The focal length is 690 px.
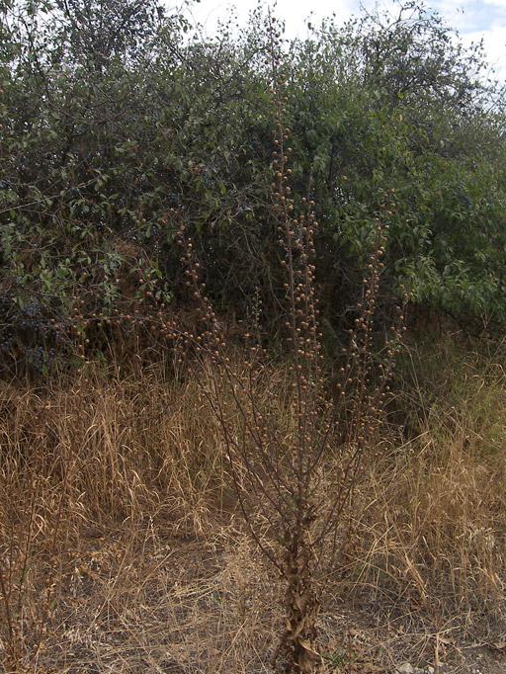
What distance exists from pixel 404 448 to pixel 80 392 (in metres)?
1.84

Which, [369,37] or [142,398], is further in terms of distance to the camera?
[369,37]

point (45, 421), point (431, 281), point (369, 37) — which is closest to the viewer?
point (45, 421)

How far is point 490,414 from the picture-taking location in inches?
171

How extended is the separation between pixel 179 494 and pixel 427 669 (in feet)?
5.25

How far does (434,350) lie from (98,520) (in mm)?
2683

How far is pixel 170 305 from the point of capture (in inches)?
184

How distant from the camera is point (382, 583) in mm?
3053

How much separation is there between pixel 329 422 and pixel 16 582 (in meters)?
1.47

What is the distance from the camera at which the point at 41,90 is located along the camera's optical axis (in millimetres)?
4438

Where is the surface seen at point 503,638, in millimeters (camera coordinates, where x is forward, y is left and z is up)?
(2758, -1034, -1247)

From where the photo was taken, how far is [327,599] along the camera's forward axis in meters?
2.96

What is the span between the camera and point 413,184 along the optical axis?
4.66 meters

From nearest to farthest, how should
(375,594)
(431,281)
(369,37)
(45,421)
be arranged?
(375,594), (45,421), (431,281), (369,37)

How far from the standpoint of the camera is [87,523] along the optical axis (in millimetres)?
3493

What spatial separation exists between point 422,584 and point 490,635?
0.34 m

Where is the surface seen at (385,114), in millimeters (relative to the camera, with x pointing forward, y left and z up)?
(4796, -917, 1531)

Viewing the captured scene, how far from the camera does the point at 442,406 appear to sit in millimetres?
4491

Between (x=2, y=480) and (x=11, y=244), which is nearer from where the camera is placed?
(x=2, y=480)

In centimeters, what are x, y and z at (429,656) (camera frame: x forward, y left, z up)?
(265, -70, -126)

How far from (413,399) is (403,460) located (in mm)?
713

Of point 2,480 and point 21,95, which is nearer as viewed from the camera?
point 2,480

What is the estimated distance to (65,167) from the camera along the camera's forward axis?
4383 mm
